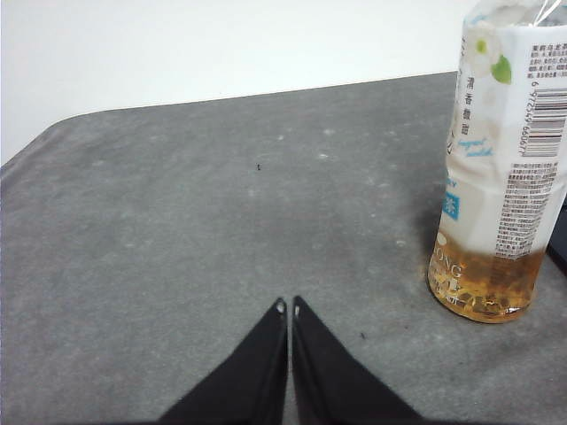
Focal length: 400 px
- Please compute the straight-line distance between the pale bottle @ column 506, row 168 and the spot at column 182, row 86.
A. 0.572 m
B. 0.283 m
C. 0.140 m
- A. 0.572 m
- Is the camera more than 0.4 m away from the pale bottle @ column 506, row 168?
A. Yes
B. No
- B. No
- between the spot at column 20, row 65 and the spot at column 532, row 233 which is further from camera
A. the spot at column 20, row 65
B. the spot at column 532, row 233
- A. the spot at column 20, row 65
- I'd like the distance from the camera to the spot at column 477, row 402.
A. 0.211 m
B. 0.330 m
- A. 0.211 m
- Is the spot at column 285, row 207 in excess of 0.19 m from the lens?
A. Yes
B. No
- A. Yes
